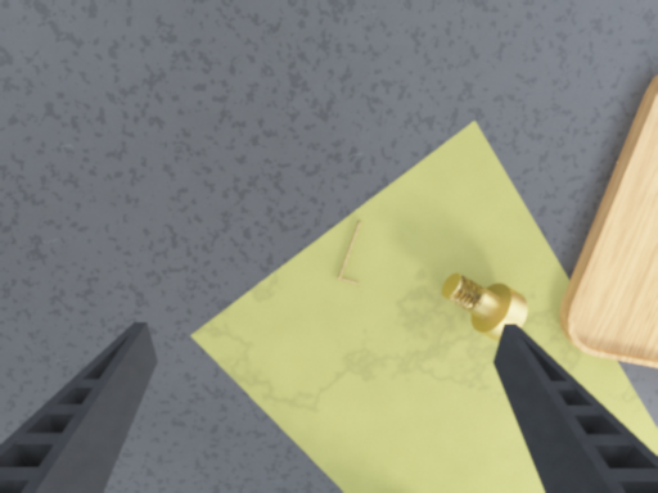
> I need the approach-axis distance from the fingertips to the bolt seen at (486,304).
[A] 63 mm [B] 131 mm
[B]
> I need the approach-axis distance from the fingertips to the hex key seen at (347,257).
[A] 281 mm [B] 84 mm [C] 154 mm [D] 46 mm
[C]
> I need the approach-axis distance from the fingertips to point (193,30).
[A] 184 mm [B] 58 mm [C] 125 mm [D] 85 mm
[A]
